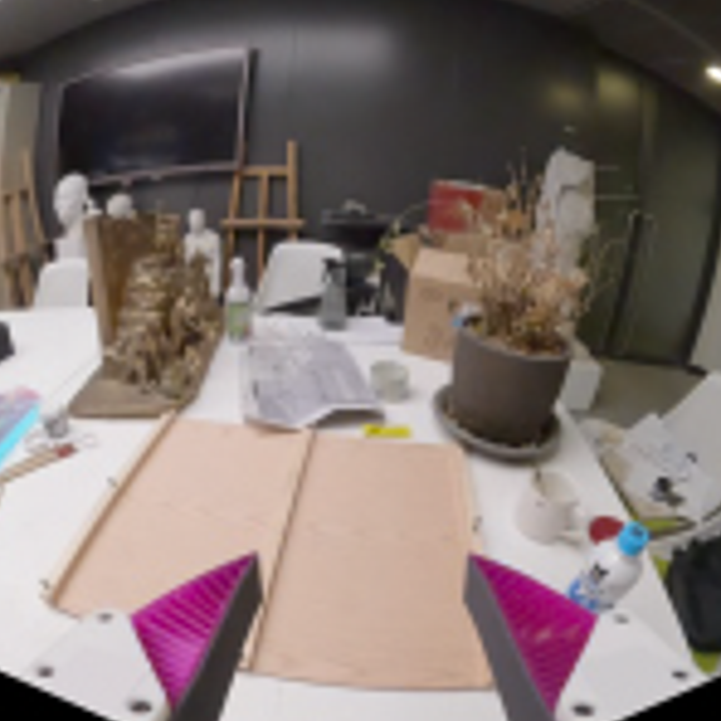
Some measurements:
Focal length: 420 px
### Tell me the distance between the camera and pixel x=51, y=202. Tell me briefly.
Looks like 2.48 m.

### What's the depth to pixel x=382, y=182? Tell me briefly.
Close to 2.56 m.

### Can you estimate how far pixel x=265, y=304 is from pixel x=426, y=436? Tell me briefly.
About 1.62 m, straight-line.

### Pixel x=426, y=436 and pixel x=124, y=202: which of them is farther from the lens? Answer in a sentence.
Pixel x=124, y=202, it's more distant.

### Give the depth of pixel x=143, y=148 relative to the camera. Answer in a sentence.
The depth is 2.30 m.

### Could you tell me how far apart pixel x=143, y=148 and pixel x=655, y=353 really are? Tell me briefly.
Roughly 4.45 m.

### what is distance of pixel x=655, y=353 to the camera
Tell me briefly.
About 3.25 m from the camera.

